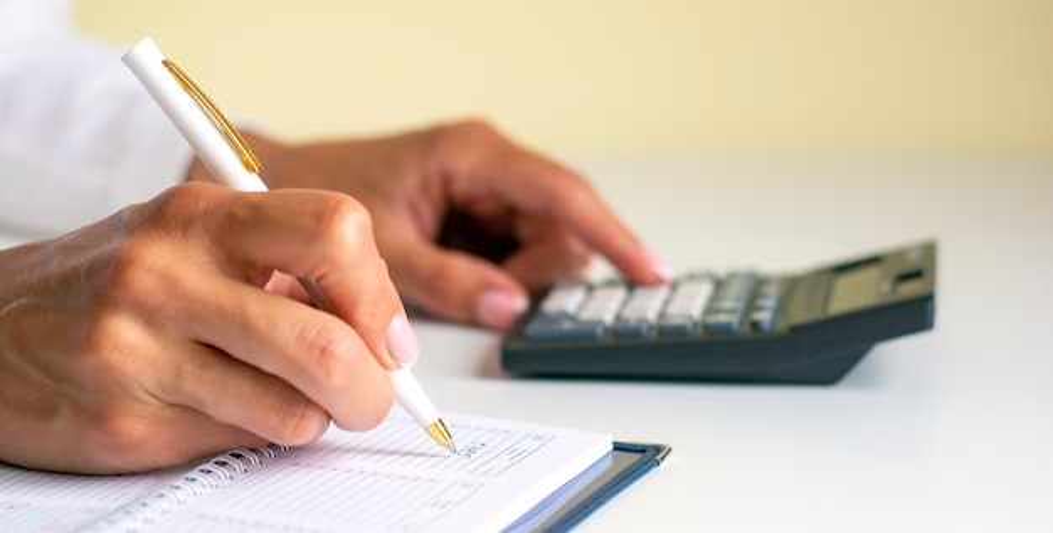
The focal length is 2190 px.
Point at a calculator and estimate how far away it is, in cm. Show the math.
Pixel: (729, 321)
Edge pixels: (503, 345), (934, 301)
Size in pixels = √((934 - 503)² + (345 - 301)²) = 433 px
True size ≈ 13.3 cm
Depth = focal length × true size / size in pixels = 2190 × 13.3 / 433 = 67.3 cm
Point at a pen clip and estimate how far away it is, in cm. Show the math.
Pixel: (216, 116)
Edge pixels: (167, 59), (258, 172)
Size in pixels = √((258 - 167)² + (172 - 59)²) = 145 px
True size ≈ 3.6 cm
Depth = focal length × true size / size in pixels = 2190 × 3.6 / 145 = 54.4 cm
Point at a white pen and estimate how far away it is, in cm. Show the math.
Pixel: (248, 179)
Edge pixels: (137, 44), (453, 451)
Size in pixels = √((453 - 137)² + (451 - 44)²) = 515 px
True size ≈ 12.8 cm
Depth = focal length × true size / size in pixels = 2190 × 12.8 / 515 = 54.4 cm
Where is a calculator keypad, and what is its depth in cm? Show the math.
Pixel: (658, 306)
Edge pixels: (527, 323), (779, 300)
Size in pixels = √((779 - 527)² + (323 - 300)²) = 253 px
True size ≈ 8.1 cm
Depth = focal length × true size / size in pixels = 2190 × 8.1 / 253 = 70.1 cm
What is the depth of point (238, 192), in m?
0.539
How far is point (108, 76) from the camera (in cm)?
90.5
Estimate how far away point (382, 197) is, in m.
0.789
